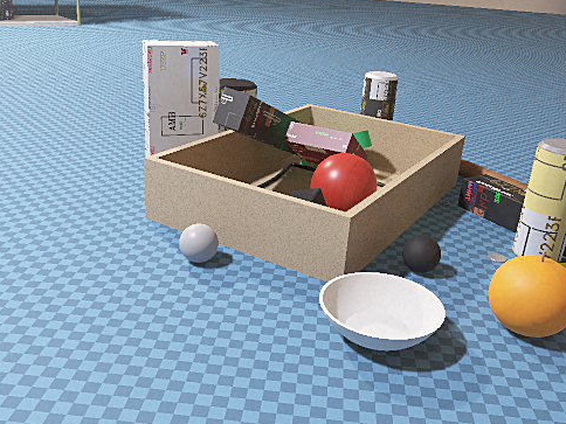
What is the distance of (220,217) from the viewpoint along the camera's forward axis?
65.4 centimetres

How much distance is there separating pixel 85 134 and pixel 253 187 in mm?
493

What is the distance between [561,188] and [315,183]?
0.872ft

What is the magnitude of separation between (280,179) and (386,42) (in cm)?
170.3

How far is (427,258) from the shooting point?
61.2 centimetres

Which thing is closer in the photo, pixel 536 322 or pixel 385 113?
pixel 536 322

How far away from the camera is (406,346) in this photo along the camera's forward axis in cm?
48.0

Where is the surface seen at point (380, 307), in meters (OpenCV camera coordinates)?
(0.090, 0.088, 0.554)

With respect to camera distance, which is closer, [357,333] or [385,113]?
[357,333]

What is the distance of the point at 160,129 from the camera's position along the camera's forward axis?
2.615 ft

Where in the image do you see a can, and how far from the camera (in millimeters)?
(551,197), 634 millimeters

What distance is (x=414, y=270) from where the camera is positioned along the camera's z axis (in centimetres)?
62.5

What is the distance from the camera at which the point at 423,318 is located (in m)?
0.527

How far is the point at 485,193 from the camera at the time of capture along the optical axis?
77.6cm

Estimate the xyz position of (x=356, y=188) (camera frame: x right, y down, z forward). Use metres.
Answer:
(0.083, -0.027, 0.689)

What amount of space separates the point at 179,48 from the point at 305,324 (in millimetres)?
411

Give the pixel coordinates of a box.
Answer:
(253,118)

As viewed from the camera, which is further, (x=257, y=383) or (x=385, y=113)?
(x=385, y=113)

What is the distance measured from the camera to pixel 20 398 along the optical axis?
424mm
